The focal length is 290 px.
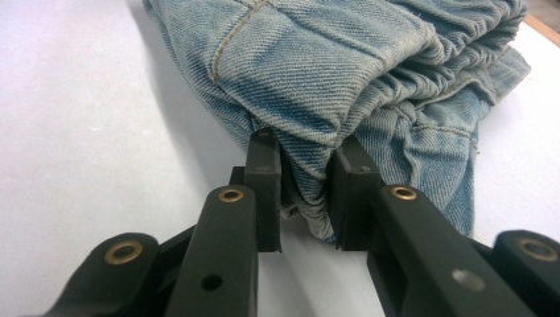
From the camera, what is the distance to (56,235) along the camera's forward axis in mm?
95

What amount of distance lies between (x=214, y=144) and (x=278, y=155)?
51 millimetres

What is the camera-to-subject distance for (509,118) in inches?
7.28

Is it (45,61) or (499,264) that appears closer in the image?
(499,264)

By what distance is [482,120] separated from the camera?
17.7 centimetres

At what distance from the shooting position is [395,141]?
107mm

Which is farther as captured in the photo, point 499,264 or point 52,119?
point 52,119

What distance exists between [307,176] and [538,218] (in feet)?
0.444

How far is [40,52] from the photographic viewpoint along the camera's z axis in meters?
0.136

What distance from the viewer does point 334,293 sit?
0.103 meters

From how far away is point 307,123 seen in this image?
8.3 cm

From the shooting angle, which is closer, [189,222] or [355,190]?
[355,190]

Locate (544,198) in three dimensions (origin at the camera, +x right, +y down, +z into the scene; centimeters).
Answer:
(14.2, 2.1, 15.2)

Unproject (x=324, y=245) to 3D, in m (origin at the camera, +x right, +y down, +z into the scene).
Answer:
(0.018, 0.034, 0.113)

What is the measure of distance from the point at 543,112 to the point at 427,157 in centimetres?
16.0

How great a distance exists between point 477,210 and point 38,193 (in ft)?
0.610

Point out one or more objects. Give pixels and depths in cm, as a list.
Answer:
- jeans [317, 60]: 8.0 cm

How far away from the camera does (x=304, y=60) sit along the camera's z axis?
8.1 centimetres
